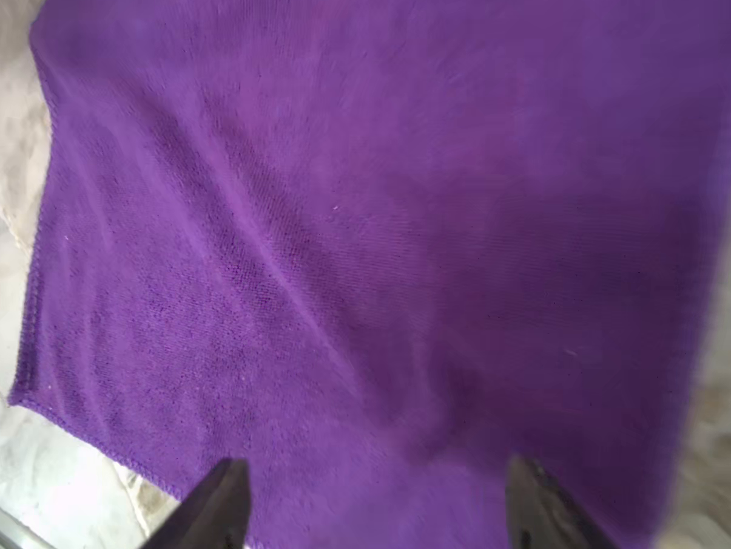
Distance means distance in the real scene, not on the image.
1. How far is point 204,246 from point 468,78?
12.3 cm
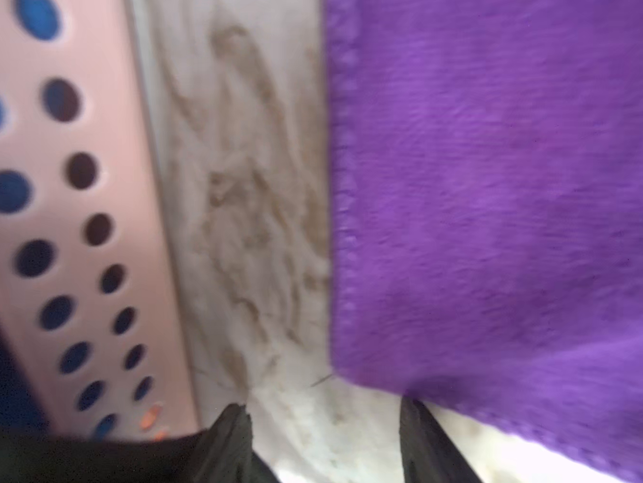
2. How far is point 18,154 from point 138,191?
2.8 cm
